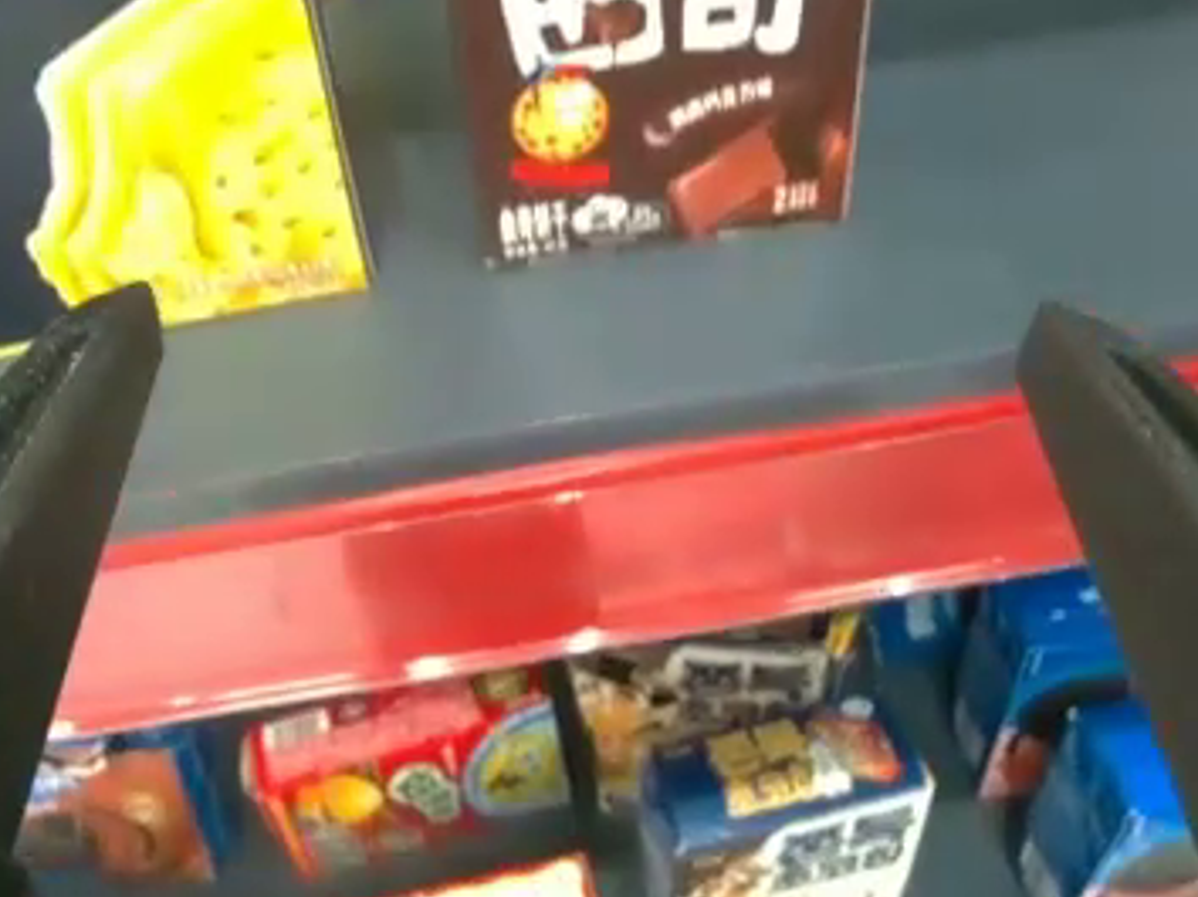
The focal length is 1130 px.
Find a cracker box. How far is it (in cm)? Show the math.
Position in the image: (790, 793)
Edge pixels: (644, 835), (922, 827)
Size in pixels = sqrt((922 - 644)^2 + (835 - 827)^2) = 278 px
True size: about 11.4 cm
Depth = focal length * true size / size in pixels = 1130 * 11.4 / 278 = 46.3 cm
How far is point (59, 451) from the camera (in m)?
0.099
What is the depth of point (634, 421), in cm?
23.7
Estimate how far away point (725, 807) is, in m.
0.440
